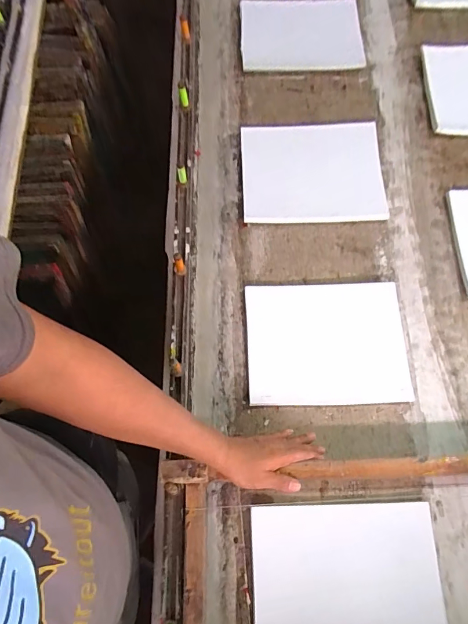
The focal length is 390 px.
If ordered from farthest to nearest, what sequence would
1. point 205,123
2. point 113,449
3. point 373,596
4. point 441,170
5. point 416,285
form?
point 205,123, point 441,170, point 416,285, point 113,449, point 373,596

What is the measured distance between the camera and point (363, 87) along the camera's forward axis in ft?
3.017

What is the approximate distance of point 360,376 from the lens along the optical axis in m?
0.642

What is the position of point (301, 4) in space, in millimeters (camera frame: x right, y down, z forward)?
(155, -625, 1011)

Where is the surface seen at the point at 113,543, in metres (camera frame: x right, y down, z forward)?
(-0.130, 0.252, 0.389)

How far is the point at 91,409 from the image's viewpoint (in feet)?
1.342

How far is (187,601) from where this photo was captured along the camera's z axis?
17.96 inches

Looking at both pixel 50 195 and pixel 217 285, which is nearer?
pixel 217 285

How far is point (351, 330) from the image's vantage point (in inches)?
26.72

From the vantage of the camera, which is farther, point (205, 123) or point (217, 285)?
point (205, 123)

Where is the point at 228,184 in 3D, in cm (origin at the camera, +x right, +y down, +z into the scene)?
(-0.5, -22.5, 83.9)

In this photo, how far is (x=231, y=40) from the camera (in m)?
0.976

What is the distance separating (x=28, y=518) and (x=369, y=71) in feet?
3.303

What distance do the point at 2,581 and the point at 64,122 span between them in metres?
1.393

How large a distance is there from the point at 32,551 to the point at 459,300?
72.2cm

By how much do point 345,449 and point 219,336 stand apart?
0.289m

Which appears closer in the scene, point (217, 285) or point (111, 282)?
point (217, 285)

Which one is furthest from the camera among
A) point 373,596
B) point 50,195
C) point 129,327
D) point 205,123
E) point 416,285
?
point 129,327

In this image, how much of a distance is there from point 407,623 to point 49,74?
170.5cm

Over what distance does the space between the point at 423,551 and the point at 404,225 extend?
0.577 m

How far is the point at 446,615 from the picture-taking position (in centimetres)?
45.0

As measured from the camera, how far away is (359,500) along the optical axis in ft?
1.783

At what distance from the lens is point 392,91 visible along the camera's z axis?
909 mm
